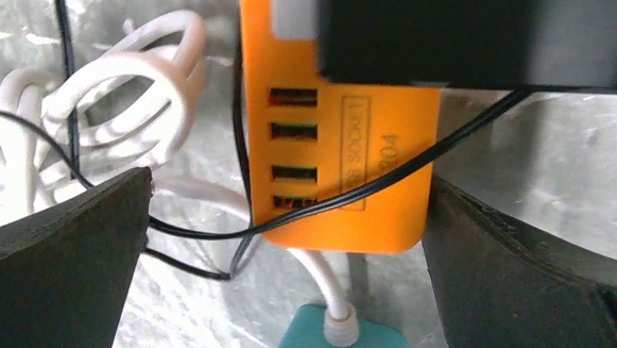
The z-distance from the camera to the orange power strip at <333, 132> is twelve centimetres.
